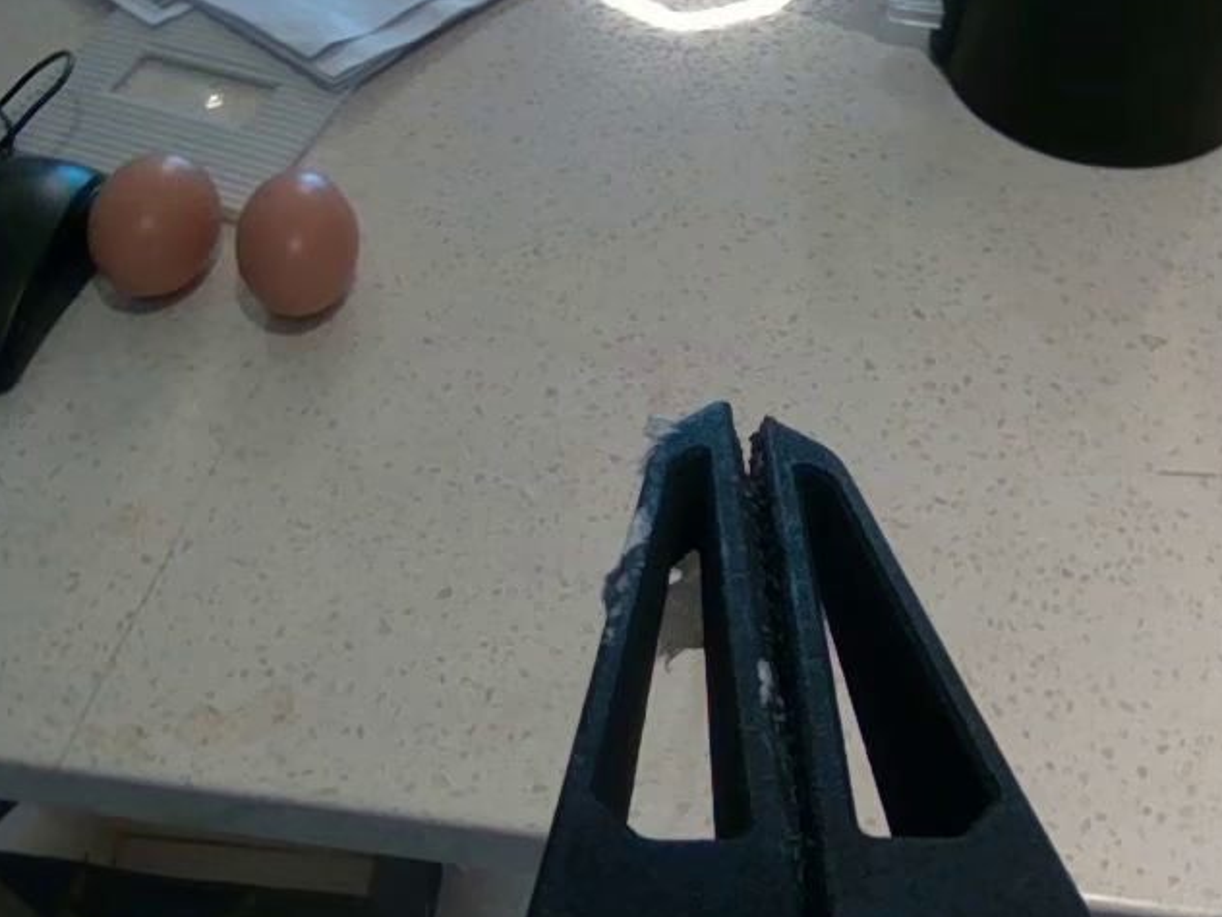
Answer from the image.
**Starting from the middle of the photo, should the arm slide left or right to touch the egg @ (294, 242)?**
Left.

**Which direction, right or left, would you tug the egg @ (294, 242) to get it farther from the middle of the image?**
Left.

